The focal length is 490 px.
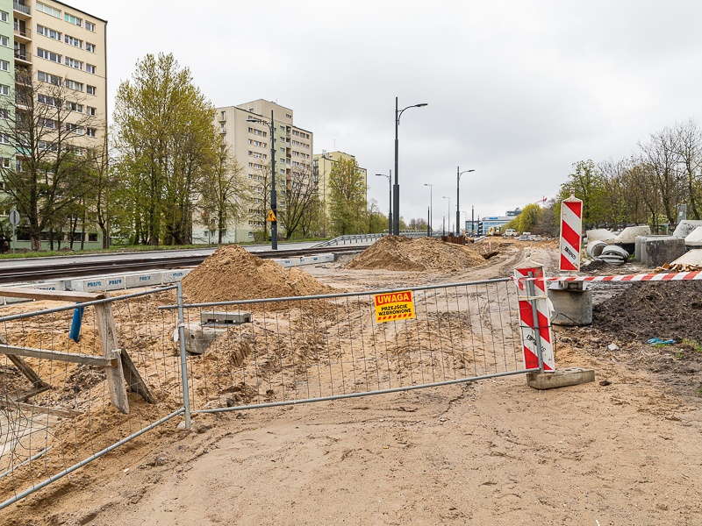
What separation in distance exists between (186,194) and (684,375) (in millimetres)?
39648

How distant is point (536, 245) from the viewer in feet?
161

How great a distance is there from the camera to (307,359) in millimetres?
7363

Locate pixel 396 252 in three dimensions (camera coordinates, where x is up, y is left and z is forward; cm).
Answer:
(47, -212, 2282)

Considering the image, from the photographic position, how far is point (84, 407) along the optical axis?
5.24 metres

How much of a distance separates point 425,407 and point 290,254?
23.4m

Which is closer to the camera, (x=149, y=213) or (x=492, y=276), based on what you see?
(x=492, y=276)

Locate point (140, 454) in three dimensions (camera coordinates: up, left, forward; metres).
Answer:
(-1.65, 1.80, 4.26)

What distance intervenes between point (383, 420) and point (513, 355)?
10.8 ft

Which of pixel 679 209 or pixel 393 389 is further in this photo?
pixel 679 209

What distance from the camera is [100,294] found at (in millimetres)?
4514

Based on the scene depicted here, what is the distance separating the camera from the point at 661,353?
6820 mm

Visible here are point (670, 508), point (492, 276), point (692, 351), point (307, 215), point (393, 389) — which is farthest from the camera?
point (307, 215)

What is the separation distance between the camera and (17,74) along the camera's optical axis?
35.8 meters

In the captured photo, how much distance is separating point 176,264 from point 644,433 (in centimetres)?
1933

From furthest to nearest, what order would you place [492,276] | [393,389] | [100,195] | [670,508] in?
1. [100,195]
2. [492,276]
3. [393,389]
4. [670,508]

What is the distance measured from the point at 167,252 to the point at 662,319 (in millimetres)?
29362

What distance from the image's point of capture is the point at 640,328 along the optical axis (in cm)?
823

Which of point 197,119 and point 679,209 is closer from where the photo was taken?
point 679,209

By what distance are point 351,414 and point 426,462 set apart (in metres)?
1.33

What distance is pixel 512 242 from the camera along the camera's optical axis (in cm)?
5787

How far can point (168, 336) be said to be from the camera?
28.0 ft

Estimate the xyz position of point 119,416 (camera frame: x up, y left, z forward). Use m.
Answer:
(-1.41, 2.12, 4.56)
